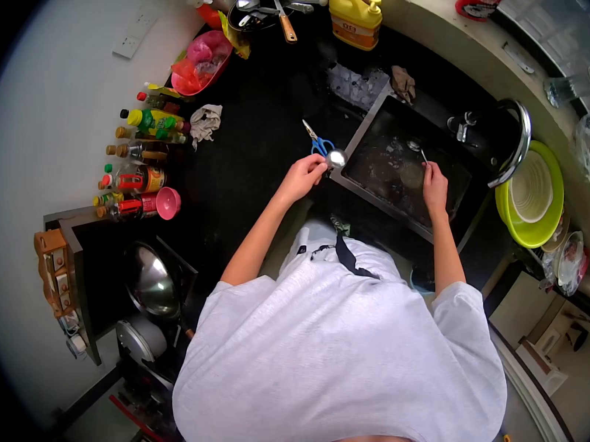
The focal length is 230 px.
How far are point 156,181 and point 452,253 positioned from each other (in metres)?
0.941

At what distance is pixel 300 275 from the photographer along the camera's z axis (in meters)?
0.312

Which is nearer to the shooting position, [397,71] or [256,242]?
[256,242]

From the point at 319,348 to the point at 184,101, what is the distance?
2.824ft

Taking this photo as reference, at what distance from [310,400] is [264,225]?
329 mm

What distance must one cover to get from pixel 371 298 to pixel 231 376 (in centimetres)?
22.6

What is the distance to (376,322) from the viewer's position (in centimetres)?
28.2

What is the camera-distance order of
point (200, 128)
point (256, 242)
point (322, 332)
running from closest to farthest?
point (322, 332) < point (256, 242) < point (200, 128)

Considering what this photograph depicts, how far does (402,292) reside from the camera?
0.366 metres

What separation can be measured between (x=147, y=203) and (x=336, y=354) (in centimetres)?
82.3

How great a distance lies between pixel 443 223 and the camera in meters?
0.457

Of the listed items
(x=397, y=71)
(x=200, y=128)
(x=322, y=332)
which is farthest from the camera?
(x=200, y=128)

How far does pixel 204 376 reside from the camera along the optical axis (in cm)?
18.5

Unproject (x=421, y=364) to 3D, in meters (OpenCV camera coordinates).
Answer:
(0.148, 0.177, 0.204)

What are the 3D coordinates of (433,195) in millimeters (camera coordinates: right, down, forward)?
(344, -64, 490)

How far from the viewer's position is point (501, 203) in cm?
47.3

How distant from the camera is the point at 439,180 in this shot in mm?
491

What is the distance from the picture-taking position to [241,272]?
43.3cm

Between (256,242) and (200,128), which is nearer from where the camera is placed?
(256,242)

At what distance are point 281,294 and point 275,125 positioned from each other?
1.936 ft

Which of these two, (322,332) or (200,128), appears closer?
(322,332)

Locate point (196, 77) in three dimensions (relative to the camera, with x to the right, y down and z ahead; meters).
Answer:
(-0.334, -0.460, 0.580)

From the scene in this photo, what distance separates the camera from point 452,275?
0.385 meters
